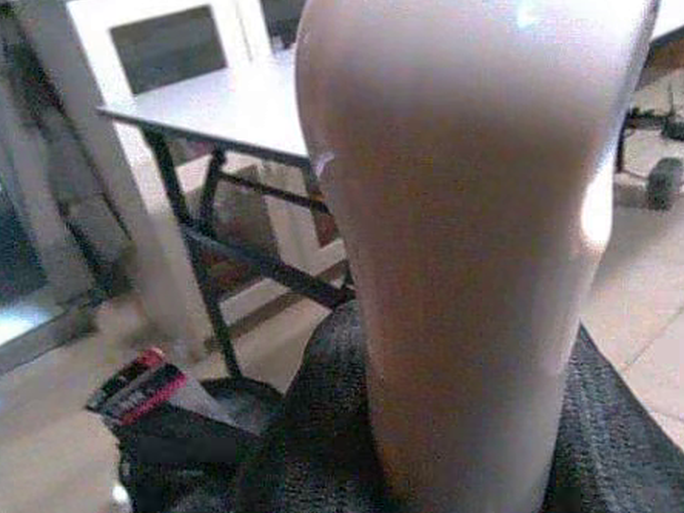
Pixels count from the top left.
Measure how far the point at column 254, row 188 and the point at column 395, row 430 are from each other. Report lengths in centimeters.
89.2
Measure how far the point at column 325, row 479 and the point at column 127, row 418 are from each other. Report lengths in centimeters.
91.5
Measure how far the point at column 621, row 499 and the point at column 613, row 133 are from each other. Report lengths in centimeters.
3.6
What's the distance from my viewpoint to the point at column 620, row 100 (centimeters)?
6.2
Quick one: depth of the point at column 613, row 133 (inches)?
2.5
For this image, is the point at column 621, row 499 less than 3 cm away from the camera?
Nope
